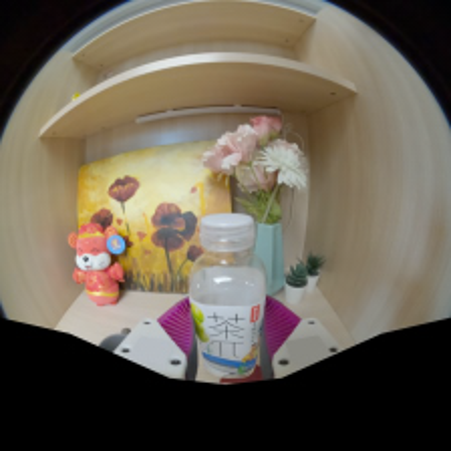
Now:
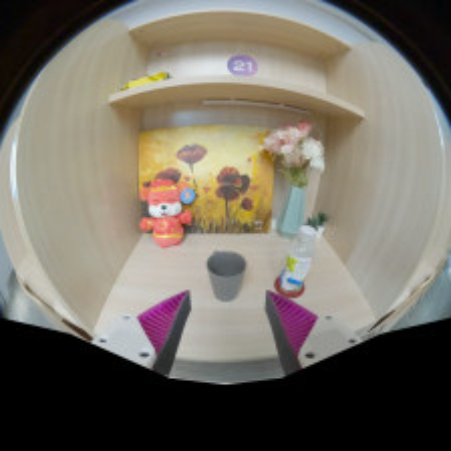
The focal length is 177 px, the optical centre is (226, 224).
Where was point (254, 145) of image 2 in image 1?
[200, 168]
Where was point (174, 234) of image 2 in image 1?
[103, 292]
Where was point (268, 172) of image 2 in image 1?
[223, 205]
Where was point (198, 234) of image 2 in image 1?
[139, 292]
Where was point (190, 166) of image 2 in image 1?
[121, 205]
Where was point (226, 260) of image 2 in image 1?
hidden
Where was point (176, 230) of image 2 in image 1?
[105, 287]
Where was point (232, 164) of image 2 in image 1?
[171, 198]
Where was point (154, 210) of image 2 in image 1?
[79, 262]
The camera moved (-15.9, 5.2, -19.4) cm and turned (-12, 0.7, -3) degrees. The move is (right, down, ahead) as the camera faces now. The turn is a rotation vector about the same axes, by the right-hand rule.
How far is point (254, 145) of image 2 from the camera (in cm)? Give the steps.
In image 1: (200, 168)
Lens distortion: too large to triangulate
Depth by eye: about 57.4 cm
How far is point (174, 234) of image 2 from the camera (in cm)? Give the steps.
In image 1: (103, 292)
Lens distortion: too large to triangulate
Depth by eye: about 57.0 cm
